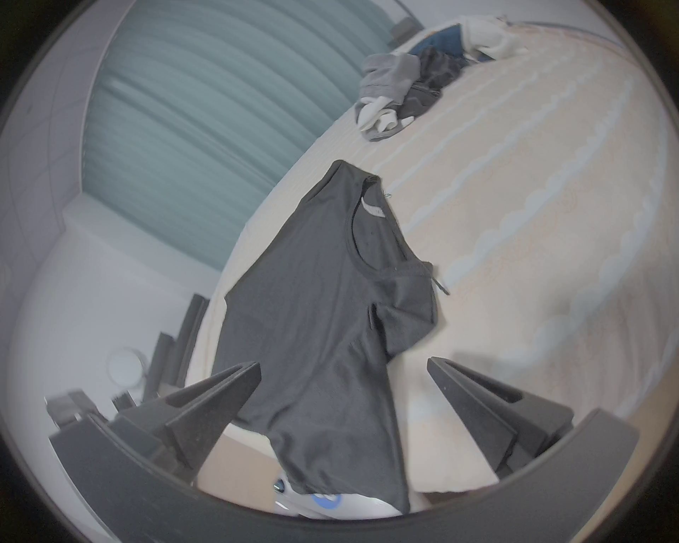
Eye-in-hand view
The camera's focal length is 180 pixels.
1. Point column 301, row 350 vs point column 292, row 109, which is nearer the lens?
Point column 301, row 350
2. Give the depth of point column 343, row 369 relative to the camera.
14.9 centimeters
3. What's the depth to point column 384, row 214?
20.4 centimeters
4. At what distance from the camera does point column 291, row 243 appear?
37.0 centimeters
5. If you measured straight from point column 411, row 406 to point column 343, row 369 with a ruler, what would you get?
6.5 centimeters
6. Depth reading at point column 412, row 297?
12.9 centimeters
